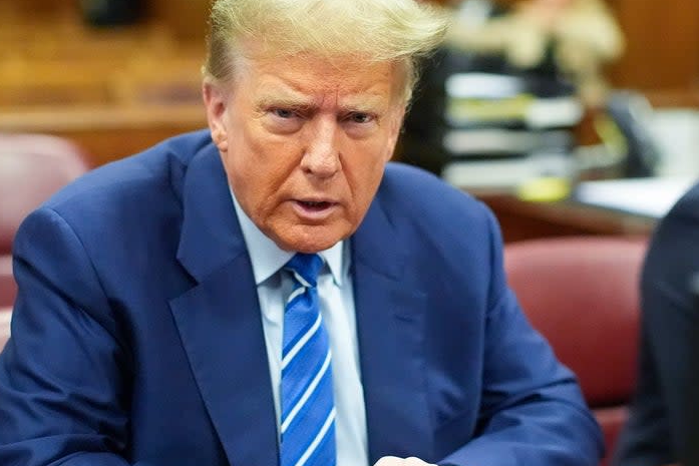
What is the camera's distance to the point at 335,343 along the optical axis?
5.80 feet

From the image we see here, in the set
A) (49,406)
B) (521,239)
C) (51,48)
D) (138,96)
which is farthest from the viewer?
(51,48)

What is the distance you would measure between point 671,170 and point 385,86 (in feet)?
12.4

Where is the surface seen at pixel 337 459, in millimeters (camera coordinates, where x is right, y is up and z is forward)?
(-15, -287, 1749)

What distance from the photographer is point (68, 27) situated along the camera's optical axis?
38.9ft

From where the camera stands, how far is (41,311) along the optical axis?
1603mm

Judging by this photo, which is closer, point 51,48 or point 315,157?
point 315,157

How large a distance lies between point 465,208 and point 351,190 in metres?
0.32

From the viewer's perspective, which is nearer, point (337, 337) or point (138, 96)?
point (337, 337)

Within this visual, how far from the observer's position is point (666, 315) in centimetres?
219

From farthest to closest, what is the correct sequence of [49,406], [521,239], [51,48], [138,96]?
[51,48] > [138,96] > [521,239] > [49,406]

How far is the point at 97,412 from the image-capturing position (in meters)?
1.61

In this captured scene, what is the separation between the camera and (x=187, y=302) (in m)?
1.66

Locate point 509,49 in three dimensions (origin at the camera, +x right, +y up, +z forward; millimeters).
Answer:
(895, 1024, 7701)

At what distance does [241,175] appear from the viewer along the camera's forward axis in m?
1.67

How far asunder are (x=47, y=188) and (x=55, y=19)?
11.3 meters

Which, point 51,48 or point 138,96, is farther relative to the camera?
point 51,48

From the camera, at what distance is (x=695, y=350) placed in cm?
81

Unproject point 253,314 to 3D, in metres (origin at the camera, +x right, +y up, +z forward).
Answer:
(-0.12, -0.10, 1.69)

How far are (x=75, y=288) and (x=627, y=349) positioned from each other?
4.32ft

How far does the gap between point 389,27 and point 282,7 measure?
0.13 metres

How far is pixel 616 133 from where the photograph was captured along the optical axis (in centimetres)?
615

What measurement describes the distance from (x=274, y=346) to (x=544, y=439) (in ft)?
1.20
